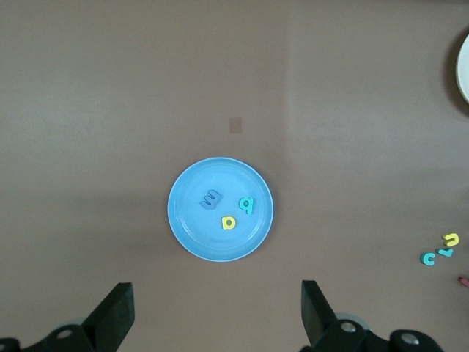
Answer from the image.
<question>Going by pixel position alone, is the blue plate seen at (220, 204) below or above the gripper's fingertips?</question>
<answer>above</answer>
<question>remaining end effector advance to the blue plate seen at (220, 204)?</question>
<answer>38.5 cm</answer>
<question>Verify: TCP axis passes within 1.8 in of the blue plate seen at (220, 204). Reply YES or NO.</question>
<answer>YES</answer>
